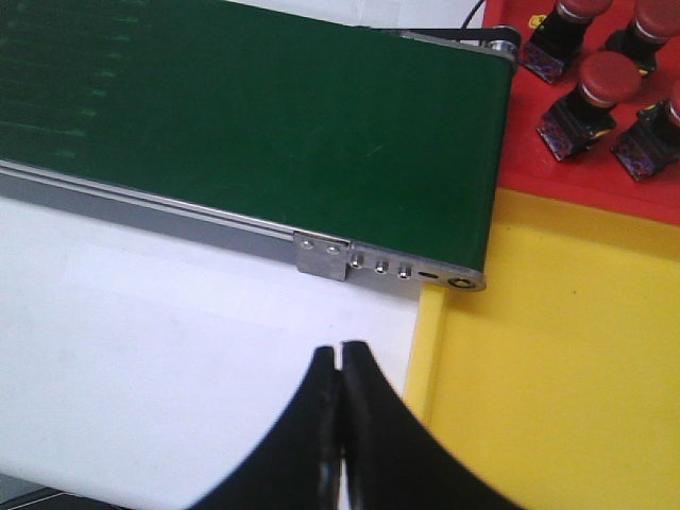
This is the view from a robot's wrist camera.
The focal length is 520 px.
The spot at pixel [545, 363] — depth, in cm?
It's 34.1 cm away.
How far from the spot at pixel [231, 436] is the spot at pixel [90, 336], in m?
Straight line: 0.114 m.
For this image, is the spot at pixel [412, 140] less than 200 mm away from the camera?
No.
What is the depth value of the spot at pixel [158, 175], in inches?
Estimated at 12.1 in.
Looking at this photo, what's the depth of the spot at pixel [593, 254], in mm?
About 369 mm.
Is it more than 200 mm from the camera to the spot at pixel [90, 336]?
Yes.
